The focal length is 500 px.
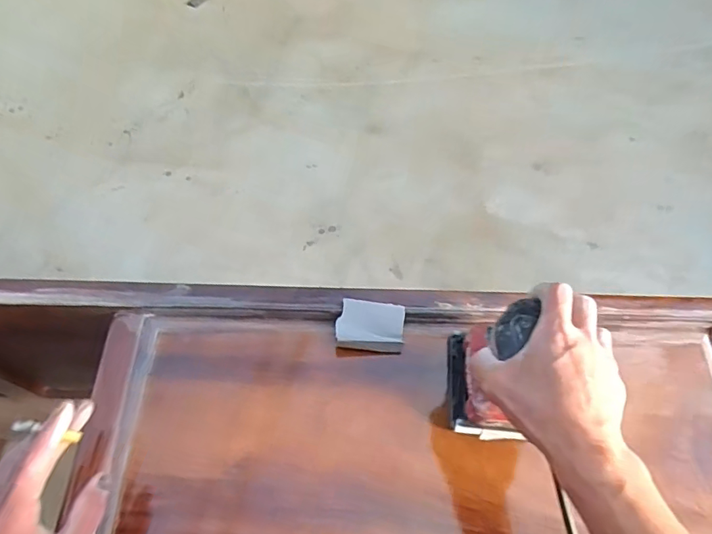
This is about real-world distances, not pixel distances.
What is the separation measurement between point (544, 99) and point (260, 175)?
112.1 cm

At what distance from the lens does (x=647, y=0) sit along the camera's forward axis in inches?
90.13

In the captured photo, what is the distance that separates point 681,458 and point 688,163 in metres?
1.568

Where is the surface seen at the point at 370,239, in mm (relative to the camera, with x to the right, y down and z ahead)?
(46, -88, 1588)

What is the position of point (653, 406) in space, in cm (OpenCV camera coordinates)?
(30.2, 14.2, 51.1)

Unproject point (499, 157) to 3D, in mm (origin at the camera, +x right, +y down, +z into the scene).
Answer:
(510, -388, 1777)

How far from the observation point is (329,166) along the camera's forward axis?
174.8 cm

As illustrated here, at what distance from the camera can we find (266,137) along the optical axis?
1.781 m

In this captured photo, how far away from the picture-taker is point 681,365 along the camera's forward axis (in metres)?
0.526

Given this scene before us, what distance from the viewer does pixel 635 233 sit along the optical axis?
1.585 metres

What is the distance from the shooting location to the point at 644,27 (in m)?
2.341

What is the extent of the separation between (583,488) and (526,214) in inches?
56.43

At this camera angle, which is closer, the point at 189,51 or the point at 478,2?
the point at 189,51

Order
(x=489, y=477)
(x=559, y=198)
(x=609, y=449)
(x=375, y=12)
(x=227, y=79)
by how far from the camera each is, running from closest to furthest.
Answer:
(x=609, y=449)
(x=489, y=477)
(x=559, y=198)
(x=227, y=79)
(x=375, y=12)

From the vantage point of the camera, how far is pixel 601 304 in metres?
0.547

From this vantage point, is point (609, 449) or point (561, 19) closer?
point (609, 449)

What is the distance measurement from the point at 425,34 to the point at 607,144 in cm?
114.4

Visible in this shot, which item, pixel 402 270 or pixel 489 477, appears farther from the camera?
pixel 402 270

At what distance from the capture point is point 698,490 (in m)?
0.467

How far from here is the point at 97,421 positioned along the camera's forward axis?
0.495 meters

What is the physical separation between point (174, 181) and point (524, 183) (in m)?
1.186

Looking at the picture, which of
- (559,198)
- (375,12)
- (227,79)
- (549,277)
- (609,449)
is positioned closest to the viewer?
(609,449)

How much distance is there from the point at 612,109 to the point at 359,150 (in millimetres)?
983
